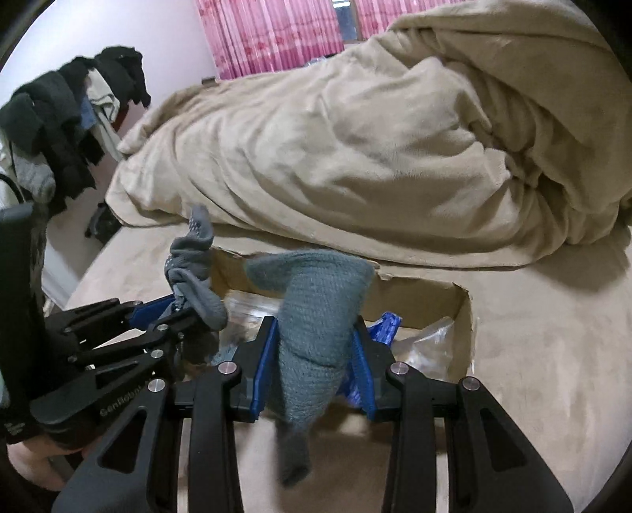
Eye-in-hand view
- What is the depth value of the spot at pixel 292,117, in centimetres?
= 26.4
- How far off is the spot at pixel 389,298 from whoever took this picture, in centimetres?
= 19.4
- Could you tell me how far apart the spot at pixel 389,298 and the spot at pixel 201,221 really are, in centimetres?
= 16.2
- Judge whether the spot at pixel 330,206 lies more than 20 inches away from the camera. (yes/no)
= No
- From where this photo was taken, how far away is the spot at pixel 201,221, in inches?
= 6.7
